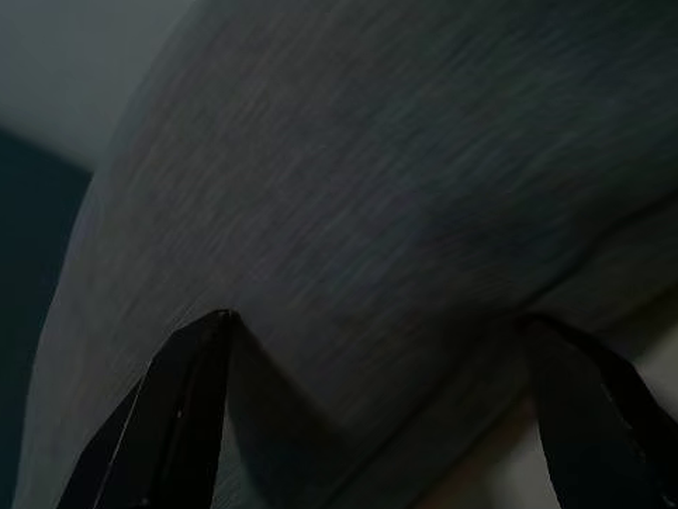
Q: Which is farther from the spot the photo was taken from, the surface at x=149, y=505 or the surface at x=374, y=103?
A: the surface at x=374, y=103
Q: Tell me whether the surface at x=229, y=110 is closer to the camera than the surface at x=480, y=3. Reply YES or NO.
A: NO
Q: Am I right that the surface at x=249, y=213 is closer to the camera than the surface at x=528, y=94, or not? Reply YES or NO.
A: NO
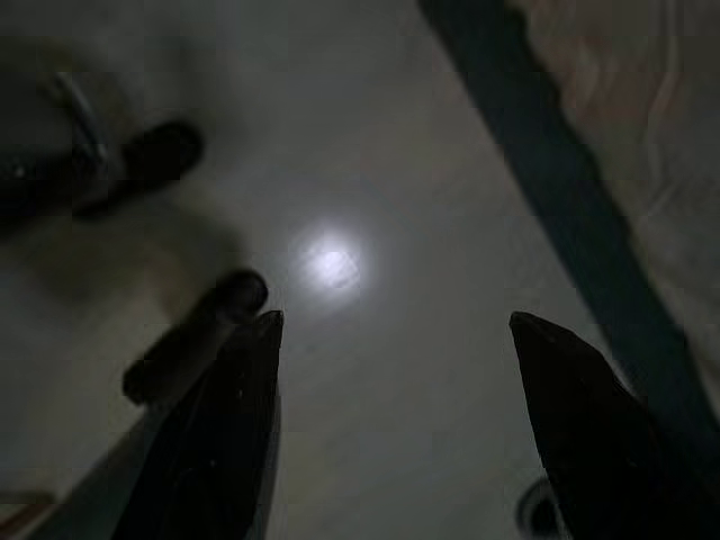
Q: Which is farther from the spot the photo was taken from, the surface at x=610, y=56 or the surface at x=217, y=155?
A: the surface at x=217, y=155
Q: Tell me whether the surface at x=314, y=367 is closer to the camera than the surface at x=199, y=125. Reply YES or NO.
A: NO
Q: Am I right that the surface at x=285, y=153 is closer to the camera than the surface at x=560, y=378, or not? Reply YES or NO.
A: NO
